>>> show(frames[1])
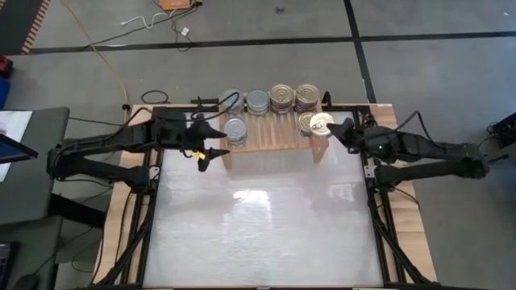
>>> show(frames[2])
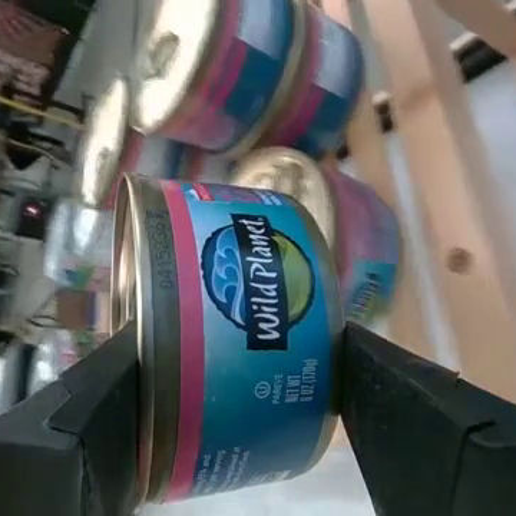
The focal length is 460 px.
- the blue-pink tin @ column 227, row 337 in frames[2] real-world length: 7 cm.
